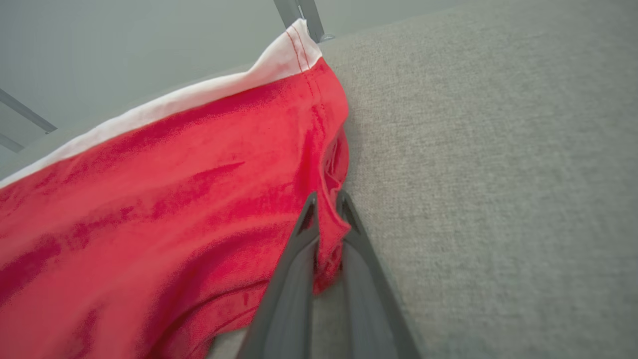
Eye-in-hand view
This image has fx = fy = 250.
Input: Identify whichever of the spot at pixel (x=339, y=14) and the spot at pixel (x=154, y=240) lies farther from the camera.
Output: The spot at pixel (x=339, y=14).
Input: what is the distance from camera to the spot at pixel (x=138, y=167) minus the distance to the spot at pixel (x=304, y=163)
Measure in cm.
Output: Approximately 3.5 cm.
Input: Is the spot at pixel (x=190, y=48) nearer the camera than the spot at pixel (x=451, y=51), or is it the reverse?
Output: The spot at pixel (x=451, y=51).
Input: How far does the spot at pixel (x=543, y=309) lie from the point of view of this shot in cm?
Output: Approximately 6.7 cm.
